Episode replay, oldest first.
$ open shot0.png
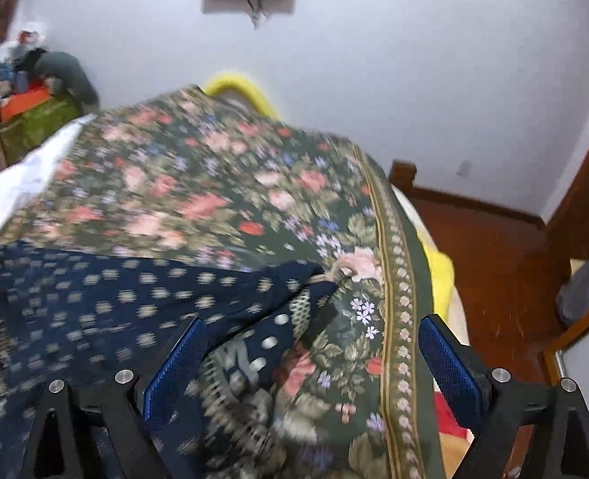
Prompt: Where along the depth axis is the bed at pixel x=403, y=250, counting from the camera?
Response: 329 mm

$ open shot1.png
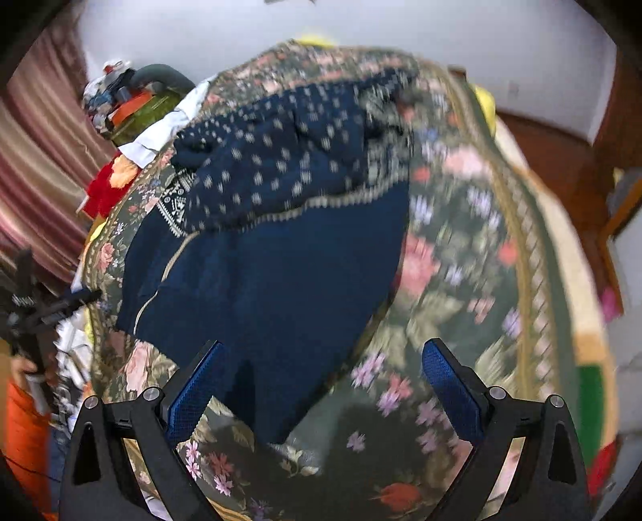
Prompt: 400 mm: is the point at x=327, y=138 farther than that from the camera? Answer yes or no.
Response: no

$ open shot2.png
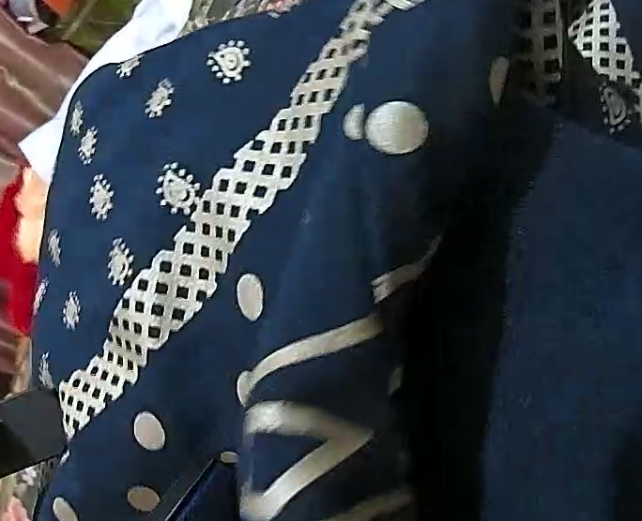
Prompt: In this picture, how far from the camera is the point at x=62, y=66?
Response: 1666 mm

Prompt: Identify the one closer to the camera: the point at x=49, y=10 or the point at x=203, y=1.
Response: the point at x=203, y=1

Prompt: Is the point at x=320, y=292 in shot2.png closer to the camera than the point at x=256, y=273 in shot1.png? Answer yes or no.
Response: yes

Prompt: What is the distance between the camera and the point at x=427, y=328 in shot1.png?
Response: 160 mm

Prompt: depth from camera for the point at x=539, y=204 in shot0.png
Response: 1371 mm

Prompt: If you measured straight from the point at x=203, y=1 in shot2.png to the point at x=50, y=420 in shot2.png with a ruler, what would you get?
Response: 471 mm

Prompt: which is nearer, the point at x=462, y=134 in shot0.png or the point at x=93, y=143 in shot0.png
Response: the point at x=93, y=143 in shot0.png

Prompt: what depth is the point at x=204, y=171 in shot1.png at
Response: 251 mm

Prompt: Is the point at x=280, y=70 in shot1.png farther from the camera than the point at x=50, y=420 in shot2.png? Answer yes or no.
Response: yes

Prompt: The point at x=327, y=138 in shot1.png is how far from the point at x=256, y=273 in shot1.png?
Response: 173 mm

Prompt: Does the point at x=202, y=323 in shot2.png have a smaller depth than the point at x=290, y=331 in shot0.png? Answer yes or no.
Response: yes

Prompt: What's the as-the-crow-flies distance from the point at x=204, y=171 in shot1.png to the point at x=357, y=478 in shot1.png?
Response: 327 mm

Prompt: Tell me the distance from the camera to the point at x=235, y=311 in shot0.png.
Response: 208 mm

